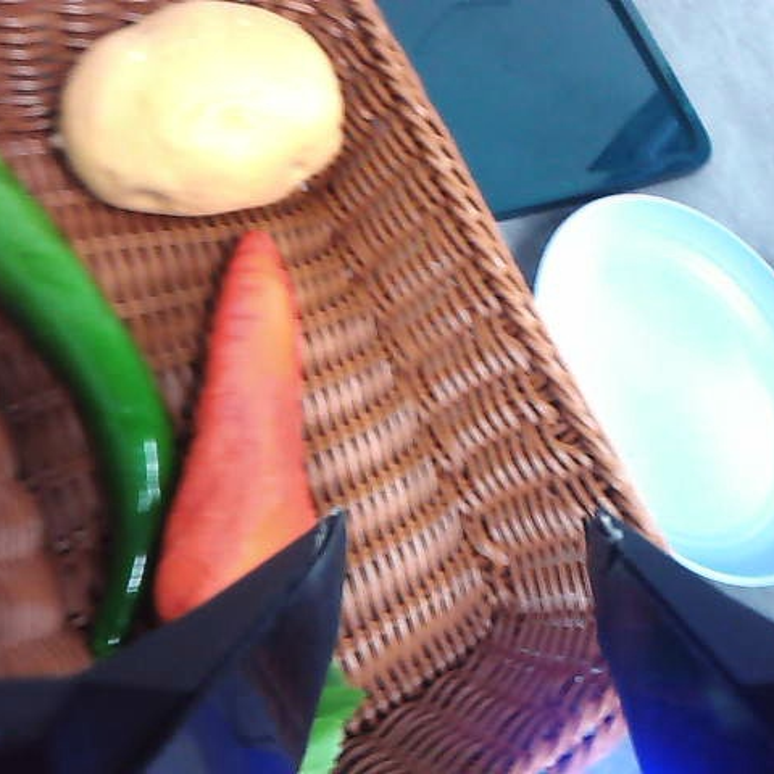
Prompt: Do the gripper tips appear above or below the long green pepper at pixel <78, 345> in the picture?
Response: Below.

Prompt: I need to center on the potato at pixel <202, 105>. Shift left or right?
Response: Left.

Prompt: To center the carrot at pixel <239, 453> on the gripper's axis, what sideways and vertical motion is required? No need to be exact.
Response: Left 7 centimetres, down 2 centimetres.

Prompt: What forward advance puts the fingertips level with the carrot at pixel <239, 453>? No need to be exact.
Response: 8 centimetres.

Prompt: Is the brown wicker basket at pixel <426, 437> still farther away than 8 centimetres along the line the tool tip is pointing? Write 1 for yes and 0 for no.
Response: 1

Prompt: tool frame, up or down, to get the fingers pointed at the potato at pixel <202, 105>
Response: Up.

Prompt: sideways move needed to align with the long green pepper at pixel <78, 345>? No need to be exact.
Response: Left 11 centimetres.

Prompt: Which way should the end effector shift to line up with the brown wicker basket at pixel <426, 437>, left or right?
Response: Left.

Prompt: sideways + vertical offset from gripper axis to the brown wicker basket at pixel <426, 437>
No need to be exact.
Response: Left 2 centimetres, down 4 centimetres.

